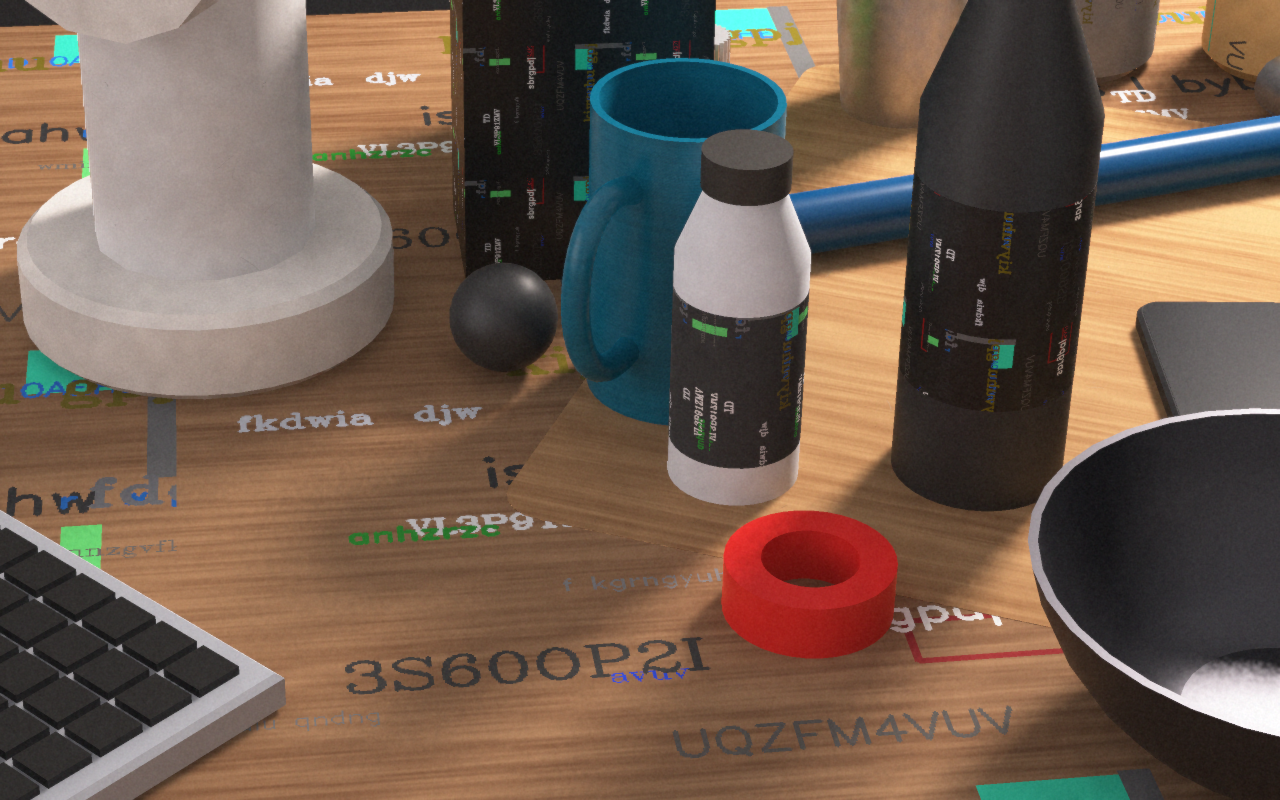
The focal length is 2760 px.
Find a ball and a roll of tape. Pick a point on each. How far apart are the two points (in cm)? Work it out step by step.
Ball: pixel (503, 317), depth ≈ 99.2 cm
Roll of tape: pixel (809, 609), depth ≈ 86.1 cm
Difference in the image plane ≈ 13.9 cm
Depth difference = 99.2 - 86.1 = 13.1 cm
Straight-line distance = √(difference in the image plane² + depth difference²) = √(13.9² + 13.1²) = 19.1 cm
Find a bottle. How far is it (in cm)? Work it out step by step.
Location: (739, 326)
Edges: (733, 504), (747, 129)
Apparent size = √((747 - 733)² + (504 - 129)²) = 375 px
Actual size ≈ 12.9 cm
Depth = focal length × actual size / apparent size = 2760 × 12.9 / 375 = 94.9 cm
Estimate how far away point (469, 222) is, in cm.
105.9
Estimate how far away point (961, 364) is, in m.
0.92
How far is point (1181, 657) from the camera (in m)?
0.87
